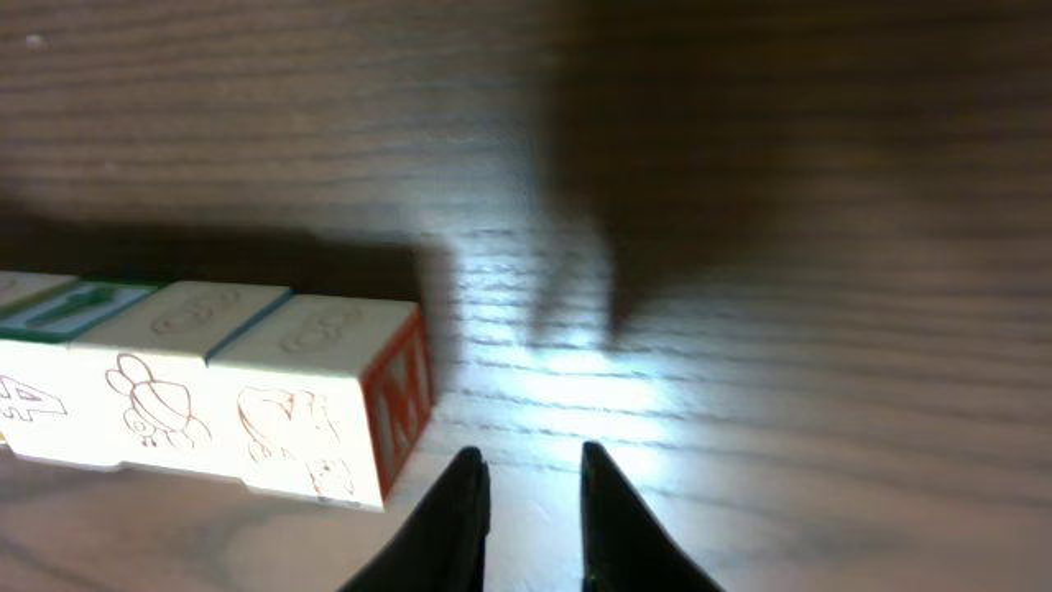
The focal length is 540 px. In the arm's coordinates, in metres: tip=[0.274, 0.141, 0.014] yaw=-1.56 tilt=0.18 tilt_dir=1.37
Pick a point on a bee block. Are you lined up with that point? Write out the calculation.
Bee block: at (322, 380)
Spot straight below the gripper: (542, 407)
Gap right in the picture ≈ -0.034 m
Gap up in the picture ≈ 0.020 m
Picture right, in the arm's axes = (cos(yaw), sin(yaw)) = (cos(-1.56), sin(-1.56)) = (0.011, -1.000)
Picture up, in the arm's axes = (-sin(yaw), cos(yaw)) = (1.000, 0.011)
Move = gap right * picture right + gap up * picture up = -0.034 * (0.011, -1.000) + 0.020 * (1.000, 0.011) = (0.020, 0.034) m
Target = tip + move = (0.274, 0.141) + (0.020, 0.034) = (0.294, 0.175) m
Distance to move = sqrt(0.020^2 + 0.034^2) = 0.039 m
Lined up (within 0.02 m)? 0.039 >= 0.02, so no
